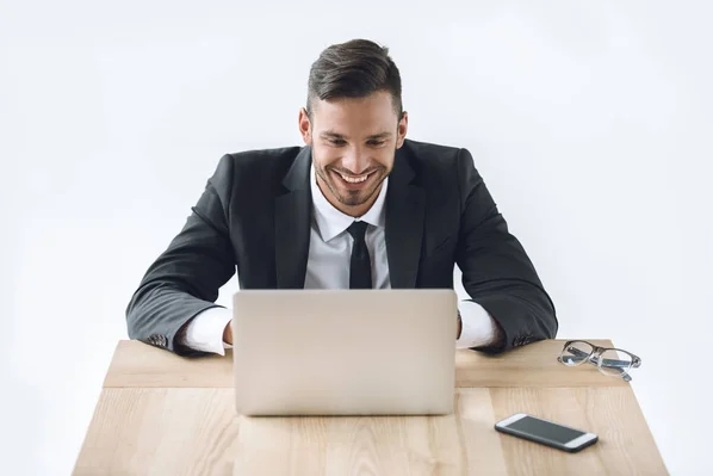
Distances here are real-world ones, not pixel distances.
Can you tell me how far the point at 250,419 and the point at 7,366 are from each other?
90.3 inches

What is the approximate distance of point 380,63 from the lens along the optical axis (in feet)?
9.09

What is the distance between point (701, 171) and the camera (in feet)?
14.6

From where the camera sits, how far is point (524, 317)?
2498 millimetres

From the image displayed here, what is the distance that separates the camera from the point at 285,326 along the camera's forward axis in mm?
2008

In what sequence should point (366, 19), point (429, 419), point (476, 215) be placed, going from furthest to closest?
point (366, 19) > point (476, 215) > point (429, 419)

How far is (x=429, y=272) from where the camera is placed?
9.63 feet

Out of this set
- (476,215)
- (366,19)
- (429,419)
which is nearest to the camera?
(429,419)

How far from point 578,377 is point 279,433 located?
2.14ft

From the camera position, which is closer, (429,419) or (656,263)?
(429,419)

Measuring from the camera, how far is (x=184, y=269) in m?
2.80

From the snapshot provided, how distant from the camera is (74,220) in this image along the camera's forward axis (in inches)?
171

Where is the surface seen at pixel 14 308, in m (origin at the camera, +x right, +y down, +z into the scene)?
(-1.29, 0.27, 4.22)

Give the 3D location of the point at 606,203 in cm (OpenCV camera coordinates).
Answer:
(100, -14, 445)

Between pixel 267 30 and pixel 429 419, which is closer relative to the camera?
pixel 429 419

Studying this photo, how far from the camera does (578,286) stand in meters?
4.42

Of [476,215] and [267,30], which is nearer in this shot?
[476,215]

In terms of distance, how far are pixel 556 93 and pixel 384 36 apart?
2.36 feet

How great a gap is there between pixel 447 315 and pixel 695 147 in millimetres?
2764

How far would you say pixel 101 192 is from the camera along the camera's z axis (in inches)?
172

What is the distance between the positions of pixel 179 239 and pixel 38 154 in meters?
1.71

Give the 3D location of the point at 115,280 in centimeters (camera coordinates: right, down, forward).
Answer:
(-93, 17, 430)

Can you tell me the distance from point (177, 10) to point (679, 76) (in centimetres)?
200
